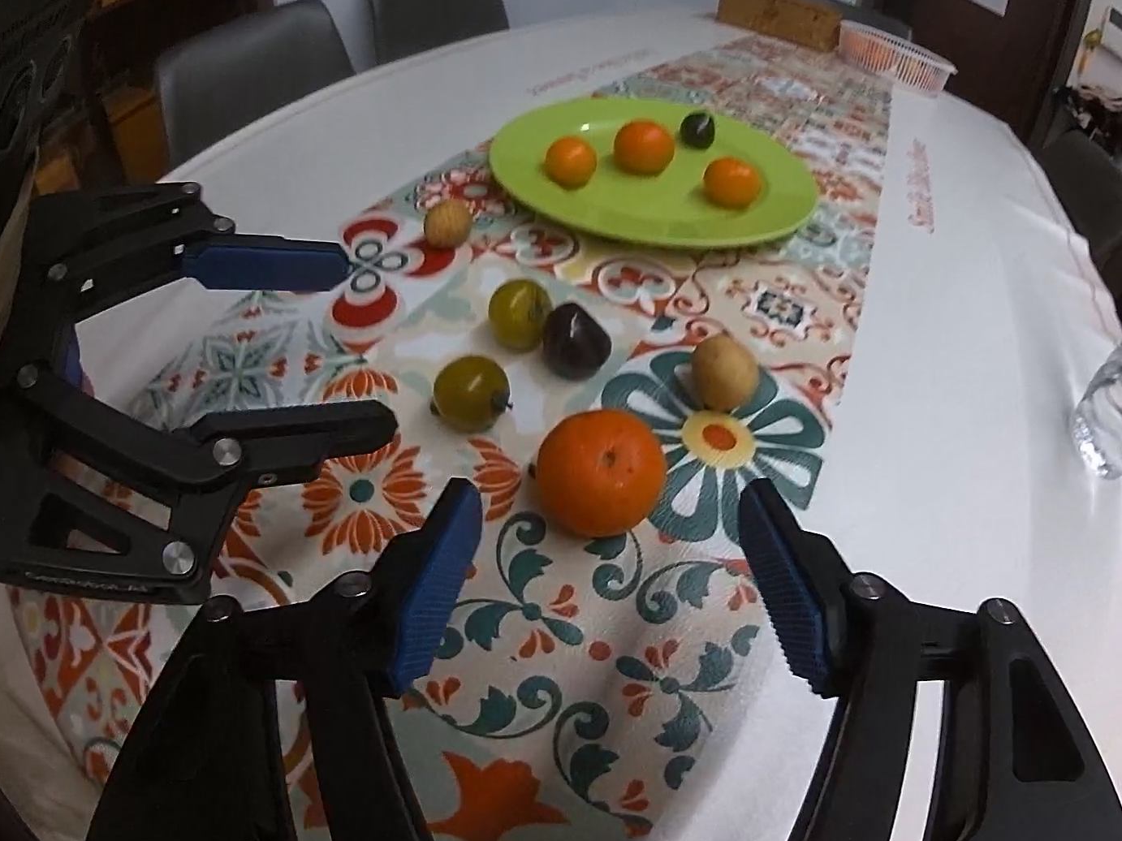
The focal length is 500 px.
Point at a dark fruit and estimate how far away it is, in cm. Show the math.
Pixel: (577, 346)
Endpoints: (546, 319), (598, 370)
Apparent size = √((598 - 546)² + (370 - 319)²) = 73 px
Physical size ≈ 2.8 cm
Depth = focal length · physical size / apparent size = 500 · 2.8 / 73 = 19.2 cm
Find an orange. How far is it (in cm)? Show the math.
Pixel: (600, 467)
Endpoints: (537, 486), (664, 460)
Apparent size = √((664 - 537)² + (486 - 460)²) = 130 px
Physical size ≈ 3.9 cm
Depth = focal length · physical size / apparent size = 500 · 3.9 / 130 = 15.0 cm
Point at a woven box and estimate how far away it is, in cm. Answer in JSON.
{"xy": [794, 20], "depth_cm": 80.4}
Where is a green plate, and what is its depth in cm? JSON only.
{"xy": [649, 210], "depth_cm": 28.8}
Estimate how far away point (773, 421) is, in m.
0.197
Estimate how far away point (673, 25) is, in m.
0.786
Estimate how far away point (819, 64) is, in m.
0.713
